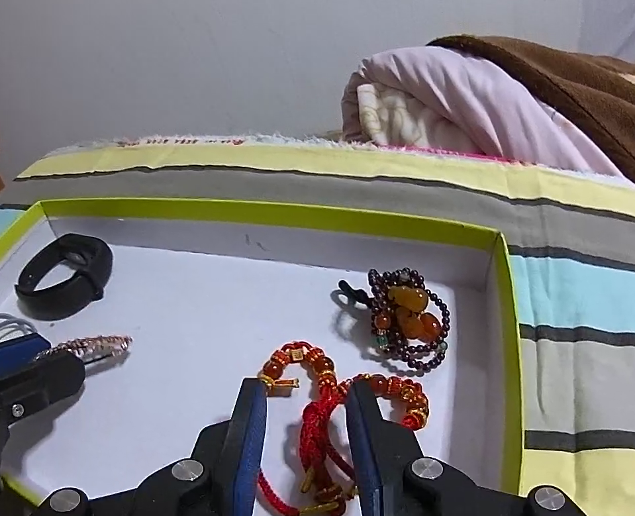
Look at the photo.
By how much does the camera's distance to the point at (442, 6) exceed its distance to the point at (279, 248)? Measure in cm. Round it. Roughly 88cm farther from the camera.
So how far away from us is the point at (129, 377) in this picture? Measure in cm. Round it. Maybe 16cm.
For the log: distance between the point at (442, 6) and the point at (129, 377)? Measure in cm. Round it. Around 135cm.
The point at (53, 111) — depth? Measure in cm. Round it. That's 100cm.
Depth of the point at (279, 20) from the viewer? Measure in cm. Round it. 102cm, roughly.
Need depth of the point at (297, 0) from the camera. Measure in cm. Round it. It's roughly 99cm from the lens.
